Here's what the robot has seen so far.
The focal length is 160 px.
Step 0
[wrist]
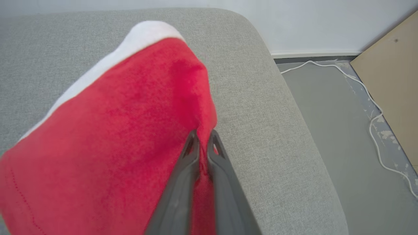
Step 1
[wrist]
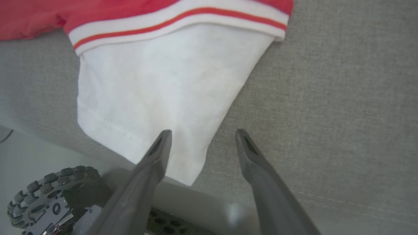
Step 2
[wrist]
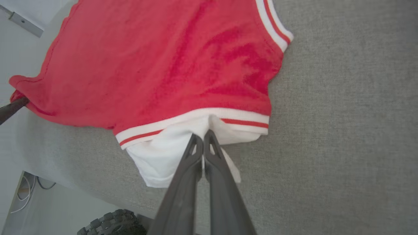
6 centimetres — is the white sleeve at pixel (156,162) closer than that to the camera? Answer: No
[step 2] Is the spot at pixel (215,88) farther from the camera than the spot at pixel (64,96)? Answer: No
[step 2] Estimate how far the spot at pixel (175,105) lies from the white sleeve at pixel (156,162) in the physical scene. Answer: Somewhere around 5.3 centimetres.
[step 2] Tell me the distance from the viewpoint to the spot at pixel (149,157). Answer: Looks like 13.8 centimetres.
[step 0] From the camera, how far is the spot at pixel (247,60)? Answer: I'd estimate 26.7 centimetres.
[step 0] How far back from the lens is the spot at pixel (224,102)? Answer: It's roughly 21.9 centimetres from the lens.
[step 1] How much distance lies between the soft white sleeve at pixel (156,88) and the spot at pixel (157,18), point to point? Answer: Roughly 4.5 centimetres in a straight line.
